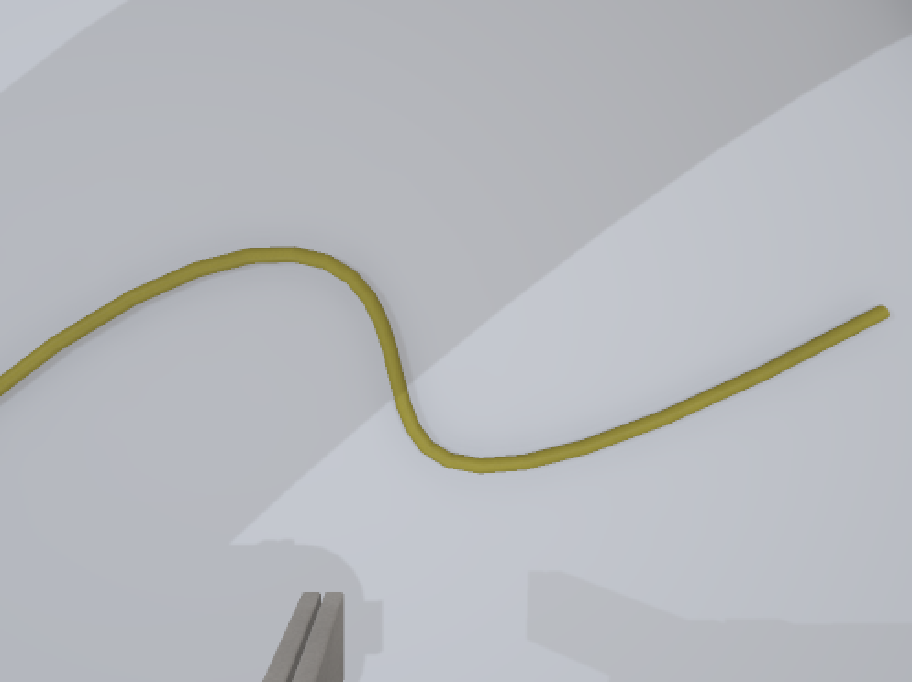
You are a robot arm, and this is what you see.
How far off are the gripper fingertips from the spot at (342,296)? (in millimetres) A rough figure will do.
105
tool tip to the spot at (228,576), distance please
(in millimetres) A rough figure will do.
82
